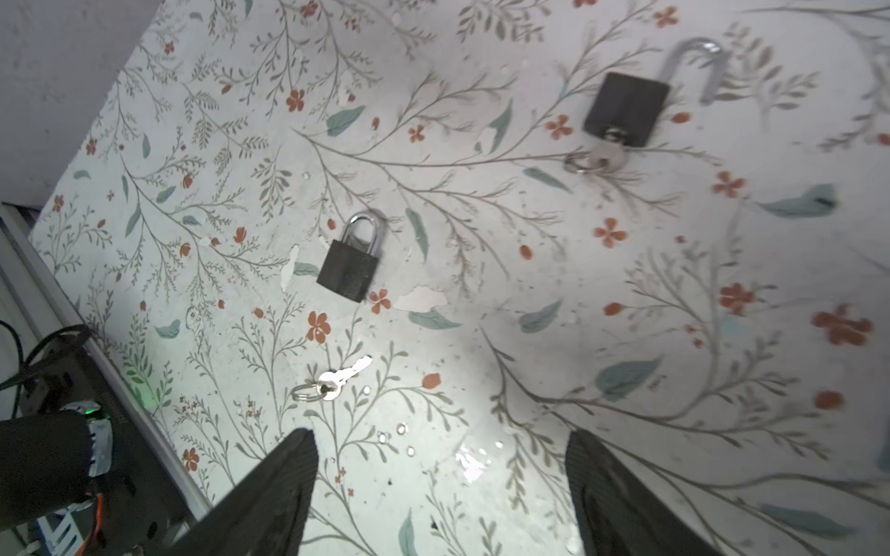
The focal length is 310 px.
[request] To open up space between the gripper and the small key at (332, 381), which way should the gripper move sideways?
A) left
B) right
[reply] B)
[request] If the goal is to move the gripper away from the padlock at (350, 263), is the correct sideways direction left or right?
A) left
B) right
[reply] B)
